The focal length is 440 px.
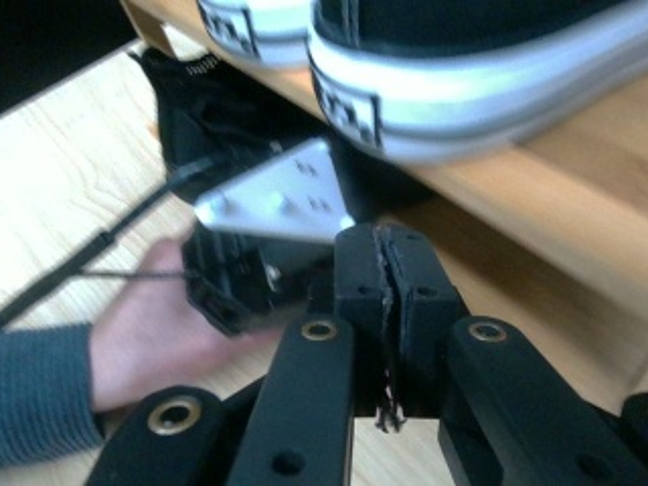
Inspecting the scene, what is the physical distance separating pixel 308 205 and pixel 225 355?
0.112 m

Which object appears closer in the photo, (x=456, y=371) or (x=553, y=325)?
(x=456, y=371)

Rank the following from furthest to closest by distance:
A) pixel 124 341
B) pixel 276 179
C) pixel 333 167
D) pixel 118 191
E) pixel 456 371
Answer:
pixel 118 191, pixel 124 341, pixel 333 167, pixel 276 179, pixel 456 371

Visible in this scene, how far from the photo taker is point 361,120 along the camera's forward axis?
12.2 centimetres

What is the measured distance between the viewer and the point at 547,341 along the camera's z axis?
273 millimetres

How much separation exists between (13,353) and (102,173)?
0.248 metres

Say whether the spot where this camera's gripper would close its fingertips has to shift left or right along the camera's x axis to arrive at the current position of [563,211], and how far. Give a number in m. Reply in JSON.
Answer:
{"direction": "right", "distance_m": 0.050}

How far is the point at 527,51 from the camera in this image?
0.346 feet

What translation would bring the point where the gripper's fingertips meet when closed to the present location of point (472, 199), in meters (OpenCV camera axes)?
(0.031, -0.021, 0.010)

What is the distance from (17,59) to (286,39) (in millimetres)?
525

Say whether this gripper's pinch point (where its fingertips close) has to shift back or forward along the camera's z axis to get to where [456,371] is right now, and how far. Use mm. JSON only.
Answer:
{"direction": "back", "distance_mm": 41}

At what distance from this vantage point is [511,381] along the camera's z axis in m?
0.061

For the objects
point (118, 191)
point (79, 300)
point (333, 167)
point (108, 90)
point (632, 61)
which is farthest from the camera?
point (108, 90)

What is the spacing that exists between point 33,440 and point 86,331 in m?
0.057

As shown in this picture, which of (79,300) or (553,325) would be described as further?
(79,300)

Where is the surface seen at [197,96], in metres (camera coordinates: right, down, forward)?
(-0.085, -0.099, 0.298)

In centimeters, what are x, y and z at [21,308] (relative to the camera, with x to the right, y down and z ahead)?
(-17.0, 3.7, 24.8)

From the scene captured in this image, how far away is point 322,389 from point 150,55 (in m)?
0.297

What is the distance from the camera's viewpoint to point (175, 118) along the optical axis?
312 millimetres

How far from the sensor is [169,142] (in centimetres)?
33.0

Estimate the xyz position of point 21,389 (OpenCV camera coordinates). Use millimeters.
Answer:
(-149, 72, 217)

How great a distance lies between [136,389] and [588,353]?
26.5 cm

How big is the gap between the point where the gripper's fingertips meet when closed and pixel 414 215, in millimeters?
241

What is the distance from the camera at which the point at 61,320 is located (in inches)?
13.53

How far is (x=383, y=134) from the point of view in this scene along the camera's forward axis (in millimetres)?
121

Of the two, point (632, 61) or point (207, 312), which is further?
point (207, 312)

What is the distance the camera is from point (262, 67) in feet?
0.532
